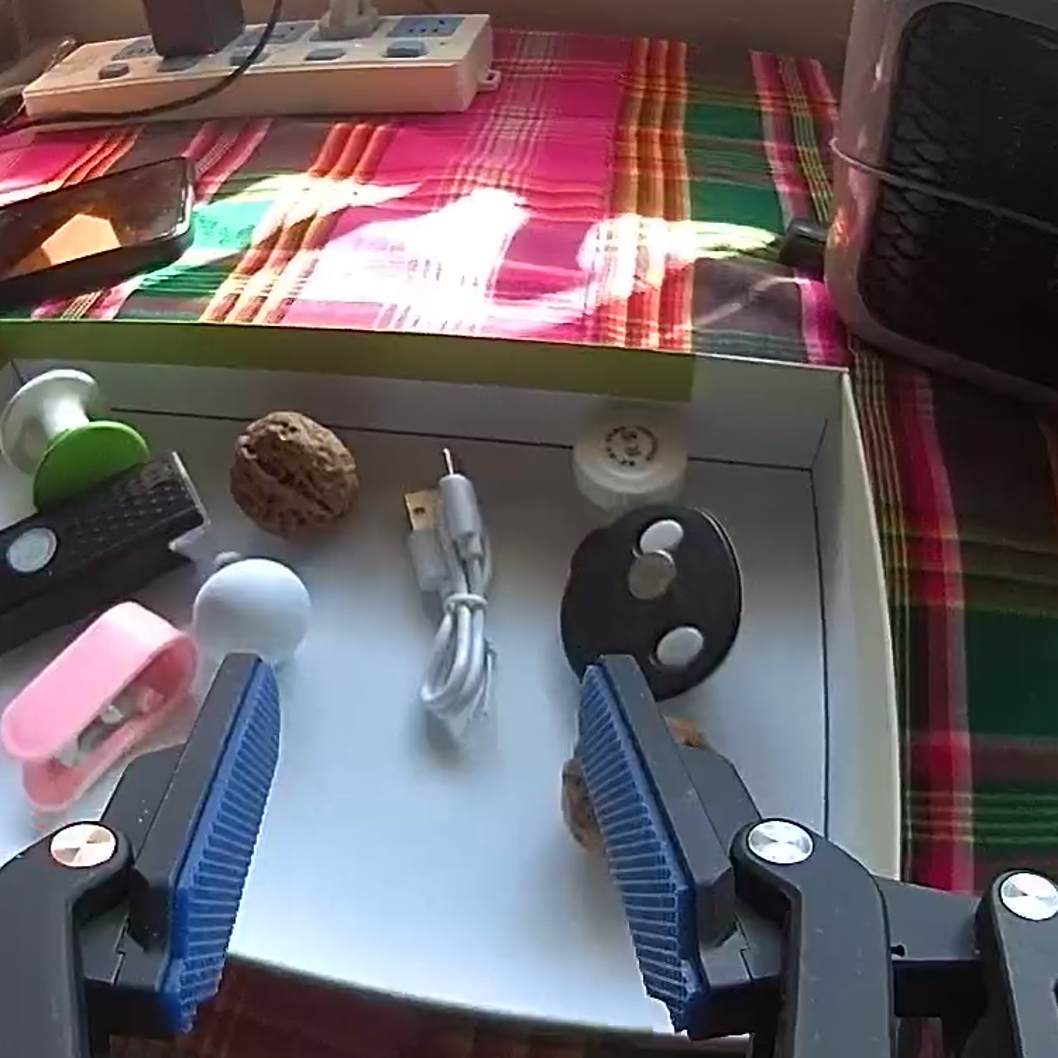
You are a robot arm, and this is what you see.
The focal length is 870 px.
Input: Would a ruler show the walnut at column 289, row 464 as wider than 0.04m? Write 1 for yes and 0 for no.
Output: 0
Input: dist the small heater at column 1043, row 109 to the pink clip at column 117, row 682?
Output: 0.252m.
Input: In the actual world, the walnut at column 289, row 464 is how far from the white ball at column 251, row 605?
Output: 0.037m.
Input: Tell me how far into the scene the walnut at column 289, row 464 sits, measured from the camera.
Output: 0.200m.
